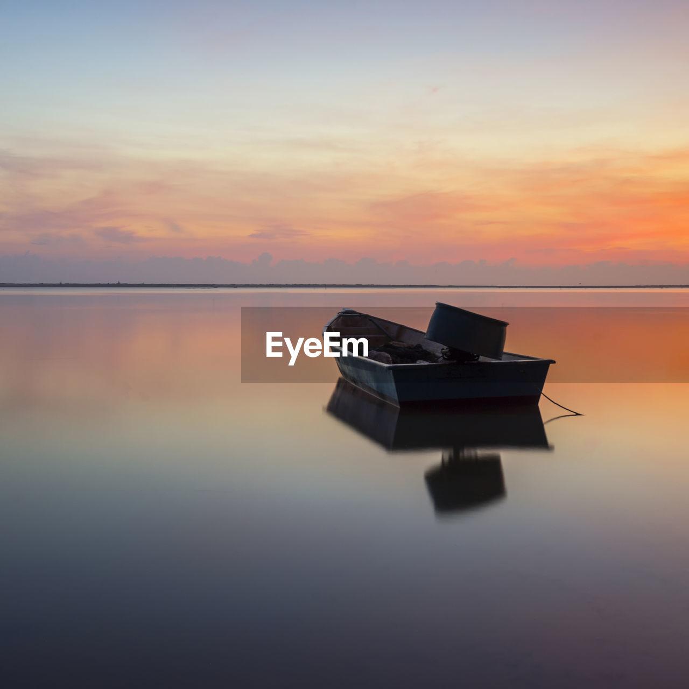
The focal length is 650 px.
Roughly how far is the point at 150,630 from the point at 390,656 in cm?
141

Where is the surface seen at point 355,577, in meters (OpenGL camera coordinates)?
(0.08, -1.64, -4.59)

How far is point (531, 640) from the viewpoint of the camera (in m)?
3.74

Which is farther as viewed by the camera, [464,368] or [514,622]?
[464,368]

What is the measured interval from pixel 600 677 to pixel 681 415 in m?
8.49

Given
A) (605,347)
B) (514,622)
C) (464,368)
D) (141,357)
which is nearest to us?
(514,622)

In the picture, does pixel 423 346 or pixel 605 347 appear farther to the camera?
pixel 605 347

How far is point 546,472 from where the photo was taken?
7.49 m

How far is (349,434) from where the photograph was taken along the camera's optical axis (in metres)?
9.44

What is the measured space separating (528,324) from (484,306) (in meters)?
22.7

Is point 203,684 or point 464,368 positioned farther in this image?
point 464,368

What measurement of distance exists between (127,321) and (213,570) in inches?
1209

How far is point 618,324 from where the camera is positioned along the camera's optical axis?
115ft

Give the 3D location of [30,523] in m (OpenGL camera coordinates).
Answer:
(-2.68, -1.53, -5.59)

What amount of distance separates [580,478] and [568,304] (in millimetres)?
59882

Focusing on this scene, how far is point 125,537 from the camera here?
208 inches

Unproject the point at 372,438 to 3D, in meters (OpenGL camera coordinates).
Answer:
(0.40, -1.32, -9.20)

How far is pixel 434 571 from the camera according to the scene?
4695 mm

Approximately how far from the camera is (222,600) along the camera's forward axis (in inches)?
165

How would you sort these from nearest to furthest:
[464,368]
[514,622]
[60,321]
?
1. [514,622]
2. [464,368]
3. [60,321]

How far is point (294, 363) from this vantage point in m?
18.0

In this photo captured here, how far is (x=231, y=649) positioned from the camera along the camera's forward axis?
3.62 meters

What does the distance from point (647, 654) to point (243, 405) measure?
8594mm
